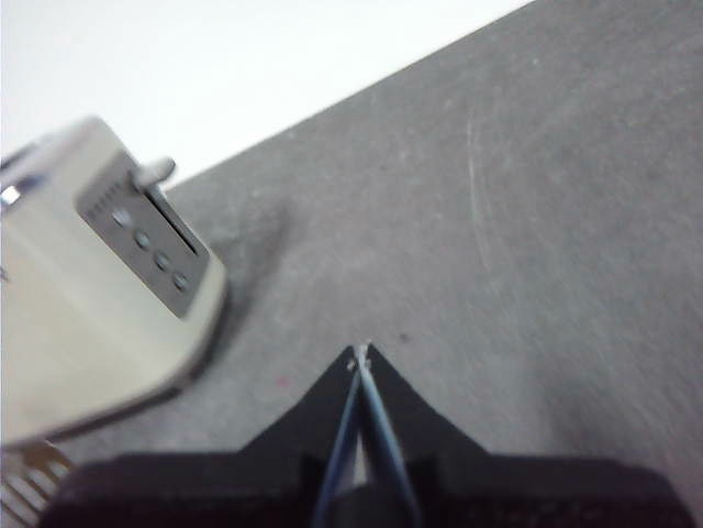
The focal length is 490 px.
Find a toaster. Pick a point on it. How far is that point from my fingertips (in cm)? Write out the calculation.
Where the fingertips would meet: at (364, 381), depth ≈ 12.3 cm
Toaster: at (113, 288), depth ≈ 32.3 cm
Ahead = object depth − fingertip depth = 32.3 − 12.3 = 20.0 cm
Right of the fingertips ≈ -16.1 cm
Down from the fingertips ≈ -1.3 cm
Straight-line distance = √(ahead² + right² + down²) = √(20.0² + (-16.1)² + (-1.3)²) = 25.7 cm
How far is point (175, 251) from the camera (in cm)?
37.7
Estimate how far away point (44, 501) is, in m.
0.327
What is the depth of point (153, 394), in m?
0.363
